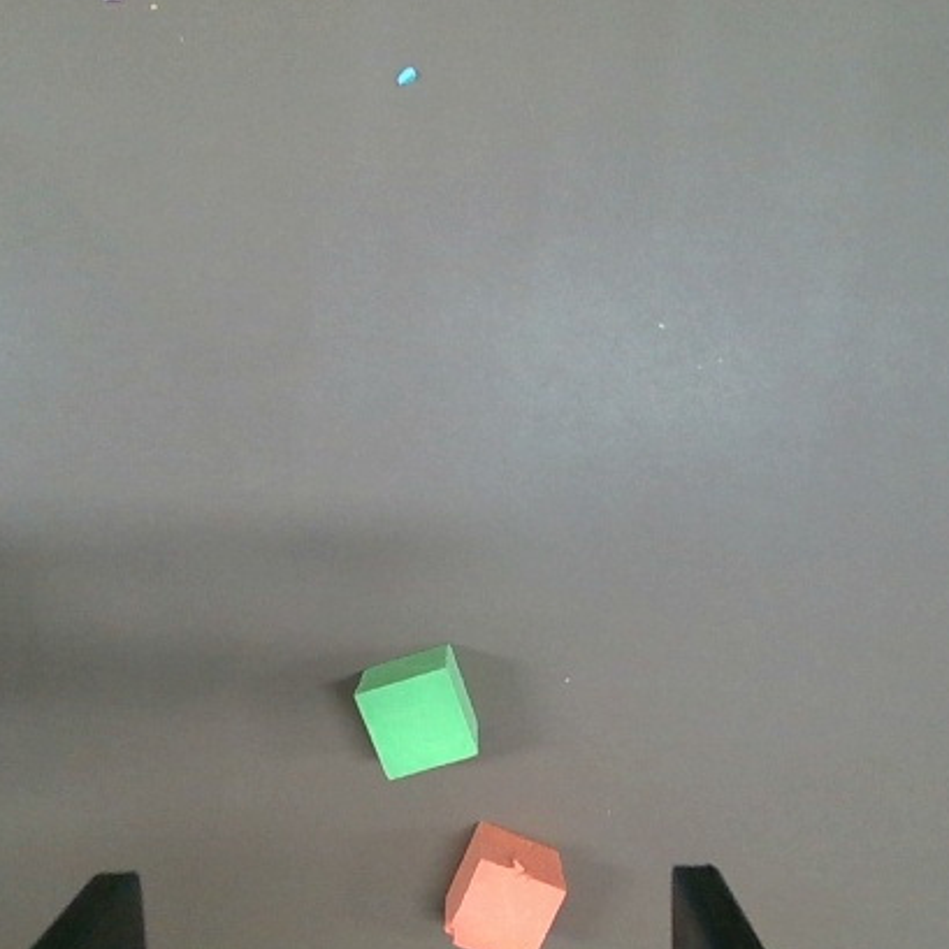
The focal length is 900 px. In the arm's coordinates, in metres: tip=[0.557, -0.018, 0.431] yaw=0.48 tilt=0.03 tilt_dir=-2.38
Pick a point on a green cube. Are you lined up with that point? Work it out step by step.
Green cube: at (414, 706)
Spot straight below the gripper: (467, 561)
Error right in the picture ≈ -0.032 m
Error up in the picture ≈ -0.081 m
Picture right, in the arm's axes = (cos(yaw), sin(yaw)) = (cos(0.48), sin(0.48)) = (0.887, 0.462)
Picture up, in the arm's axes = (-sin(yaw), cos(yaw)) = (-0.462, 0.887)
Move = error right × picture right + error up × picture up = -0.032 × (0.887, 0.462) + (-0.081) × (-0.462, 0.887) = (0.009, -0.087) m
Goal = tip + move = (0.557, -0.018) + (0.009, -0.087) = (0.566, -0.105) m
Length of the move = √(0.009² + (-0.087)²) = 0.087 m
Lined up (within 0.02 m)? 0.087 ≥ 0.02, so no
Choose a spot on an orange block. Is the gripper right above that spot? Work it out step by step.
Orange block: at (506, 892)
Spot straight below the gripper: (467, 561)
Error right in the picture ≈ 0.024 m
Error up in the picture ≈ -0.204 m
Picture right, in the arm's axes = (cos(yaw), sin(yaw)) = (cos(0.48), sin(0.48)) = (0.887, 0.462)
Picture up, in the arm's axes = (-sin(yaw), cos(yaw)) = (-0.462, 0.887)
Move = error right × picture right + error up × picture up = 0.024 × (0.887, 0.462) + (-0.204) × (-0.462, 0.887) = (0.116, -0.170) m
Goal = tip + move = (0.557, -0.018) + (0.116, -0.170) = (0.673, -0.188) m
Length of the move = √(0.116² + (-0.170)²) = 0.206 m
Lined up (within 0.02 m)? 0.206 ≥ 0.02, so no
